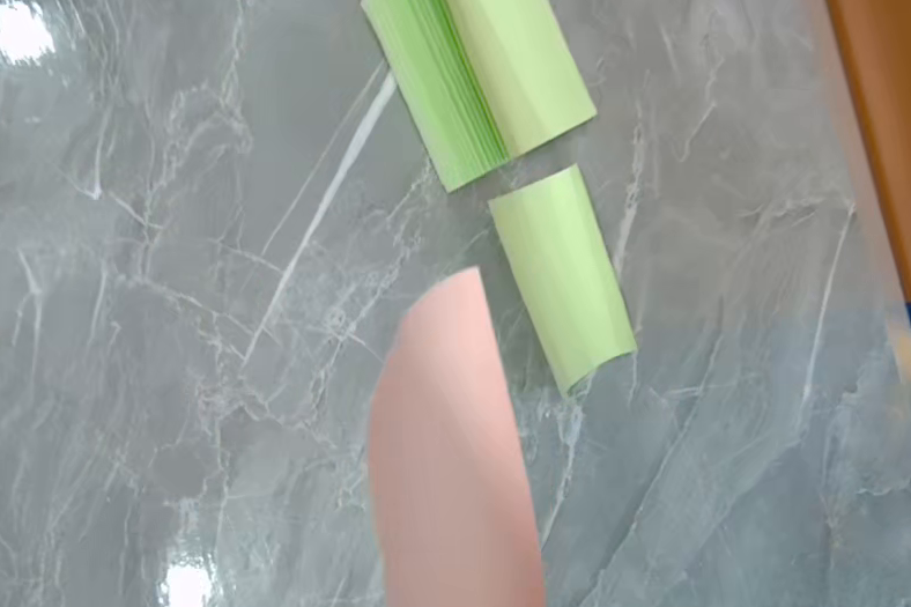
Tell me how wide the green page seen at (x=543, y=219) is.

Side to side, the width of the green page seen at (x=543, y=219) is about 3.8 centimetres.

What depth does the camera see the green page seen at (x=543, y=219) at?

The distance between the lens and the green page seen at (x=543, y=219) is 31.2 centimetres.

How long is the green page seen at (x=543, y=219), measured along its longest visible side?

At full length, the green page seen at (x=543, y=219) measures close to 7.3 centimetres.

